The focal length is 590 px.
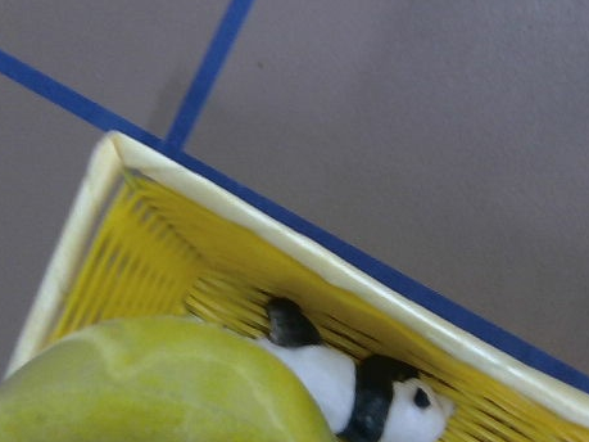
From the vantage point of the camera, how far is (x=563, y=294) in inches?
10.43

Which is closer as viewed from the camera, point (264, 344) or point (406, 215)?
point (264, 344)

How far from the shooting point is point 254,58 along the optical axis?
278mm

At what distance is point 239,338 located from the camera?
14.4 cm

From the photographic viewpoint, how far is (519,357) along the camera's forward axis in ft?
0.877

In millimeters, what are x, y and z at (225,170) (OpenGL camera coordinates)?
(-33, 24, -281)

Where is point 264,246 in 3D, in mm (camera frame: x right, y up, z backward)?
(-11, -9, -215)

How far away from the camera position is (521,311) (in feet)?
0.876

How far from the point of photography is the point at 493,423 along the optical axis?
0.258m

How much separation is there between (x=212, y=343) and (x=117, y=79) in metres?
0.192

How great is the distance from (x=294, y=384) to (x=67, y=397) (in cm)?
5.0

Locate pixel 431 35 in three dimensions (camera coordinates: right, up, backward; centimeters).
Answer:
(6.1, 8.3, -26.9)

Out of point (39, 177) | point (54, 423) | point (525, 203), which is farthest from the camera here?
point (39, 177)

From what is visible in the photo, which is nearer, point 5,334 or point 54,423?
point 54,423

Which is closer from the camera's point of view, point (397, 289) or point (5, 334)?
point (397, 289)

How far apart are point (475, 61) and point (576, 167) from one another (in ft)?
0.210

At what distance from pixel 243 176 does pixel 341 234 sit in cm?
5.4

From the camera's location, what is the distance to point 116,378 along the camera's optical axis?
0.117 metres

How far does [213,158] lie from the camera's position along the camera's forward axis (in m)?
0.282

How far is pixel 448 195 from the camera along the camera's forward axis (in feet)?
0.885

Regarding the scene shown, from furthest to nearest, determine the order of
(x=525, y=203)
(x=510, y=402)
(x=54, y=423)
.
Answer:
(x=525, y=203) → (x=510, y=402) → (x=54, y=423)

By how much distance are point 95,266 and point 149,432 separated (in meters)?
0.126

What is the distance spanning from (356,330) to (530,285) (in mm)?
80
